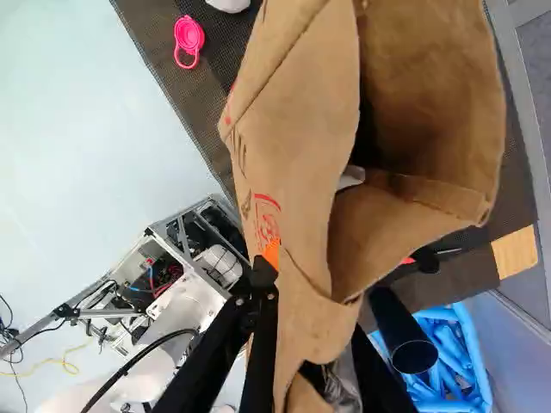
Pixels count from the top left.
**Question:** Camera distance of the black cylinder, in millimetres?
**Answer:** 389

